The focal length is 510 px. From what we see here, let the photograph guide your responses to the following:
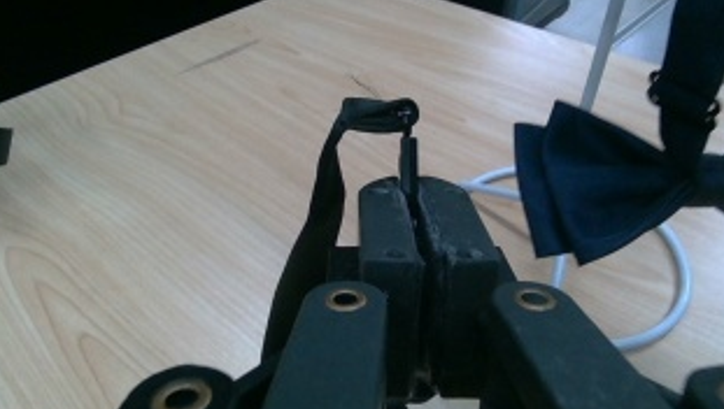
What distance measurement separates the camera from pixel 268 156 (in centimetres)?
35.5

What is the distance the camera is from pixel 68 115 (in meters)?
0.400

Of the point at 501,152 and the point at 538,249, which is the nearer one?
the point at 538,249

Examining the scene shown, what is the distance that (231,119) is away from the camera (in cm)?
39.0

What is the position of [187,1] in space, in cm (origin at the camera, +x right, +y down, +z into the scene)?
(-36.4, -42.6, 105.1)

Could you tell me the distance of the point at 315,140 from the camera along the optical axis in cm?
36.7

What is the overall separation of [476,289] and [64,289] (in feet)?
0.877

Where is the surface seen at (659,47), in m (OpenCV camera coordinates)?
(1.088, -0.574, 1.809)

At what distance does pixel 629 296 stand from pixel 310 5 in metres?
0.440

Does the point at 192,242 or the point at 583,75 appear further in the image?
the point at 583,75

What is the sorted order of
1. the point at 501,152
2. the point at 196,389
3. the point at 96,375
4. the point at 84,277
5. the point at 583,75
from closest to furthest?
the point at 196,389 < the point at 96,375 < the point at 84,277 < the point at 501,152 < the point at 583,75

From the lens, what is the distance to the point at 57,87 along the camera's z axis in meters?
0.432

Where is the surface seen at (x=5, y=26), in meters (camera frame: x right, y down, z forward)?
(-0.577, -0.289, 0.817)

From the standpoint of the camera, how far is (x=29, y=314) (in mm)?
263

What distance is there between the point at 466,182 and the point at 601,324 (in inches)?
4.56

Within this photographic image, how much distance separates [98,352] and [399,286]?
0.729 ft

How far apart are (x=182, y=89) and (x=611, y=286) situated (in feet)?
1.156

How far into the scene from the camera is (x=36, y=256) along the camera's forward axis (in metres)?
0.292

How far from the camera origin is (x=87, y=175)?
13.54 inches

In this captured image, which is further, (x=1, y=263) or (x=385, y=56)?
(x=385, y=56)

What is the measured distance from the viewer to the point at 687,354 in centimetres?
23.8

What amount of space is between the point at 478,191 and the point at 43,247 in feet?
0.865

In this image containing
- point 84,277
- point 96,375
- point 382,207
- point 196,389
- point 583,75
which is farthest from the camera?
point 583,75
